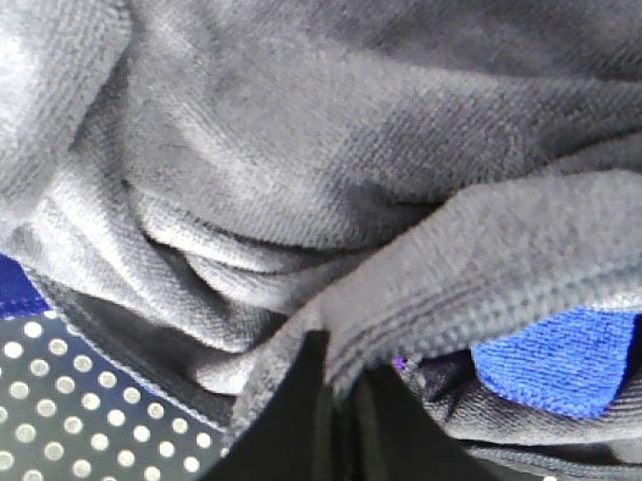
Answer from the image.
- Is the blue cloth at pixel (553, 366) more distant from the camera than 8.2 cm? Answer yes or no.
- yes
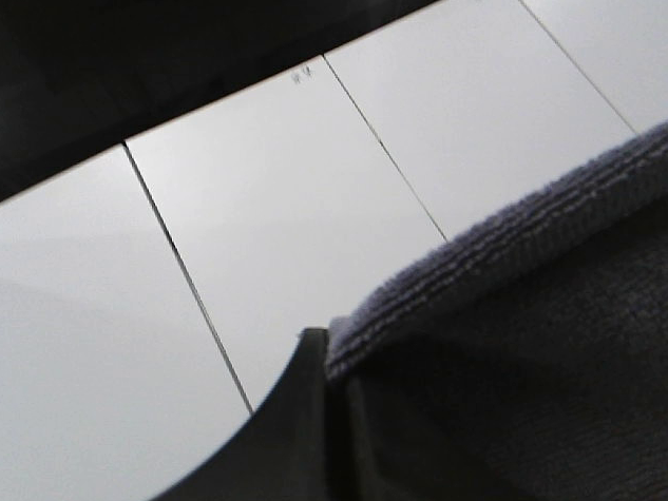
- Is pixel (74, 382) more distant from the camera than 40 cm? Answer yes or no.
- yes
